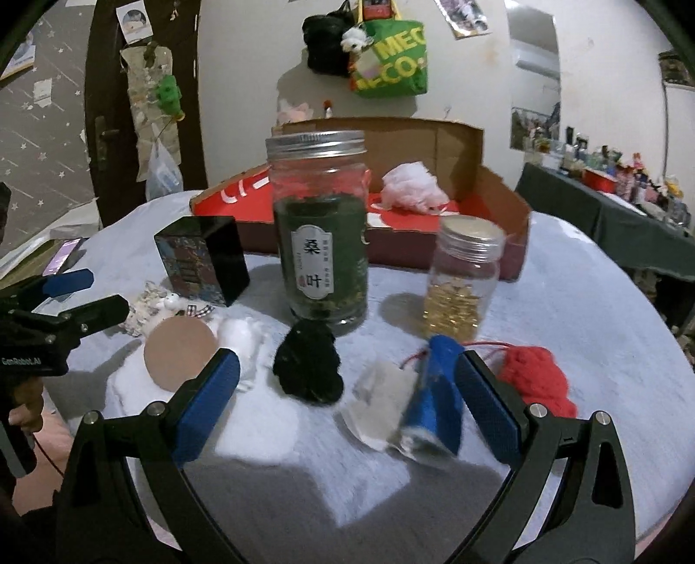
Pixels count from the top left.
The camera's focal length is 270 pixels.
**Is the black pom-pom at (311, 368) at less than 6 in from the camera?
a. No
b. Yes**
b

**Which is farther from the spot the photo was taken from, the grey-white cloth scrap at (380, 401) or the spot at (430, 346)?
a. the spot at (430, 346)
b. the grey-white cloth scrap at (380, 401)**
a

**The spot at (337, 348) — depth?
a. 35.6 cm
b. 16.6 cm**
b

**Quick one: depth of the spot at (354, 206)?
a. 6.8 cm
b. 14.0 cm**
b

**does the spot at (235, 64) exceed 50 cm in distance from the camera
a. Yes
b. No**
a

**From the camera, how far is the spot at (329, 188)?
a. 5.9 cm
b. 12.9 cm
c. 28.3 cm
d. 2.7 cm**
b

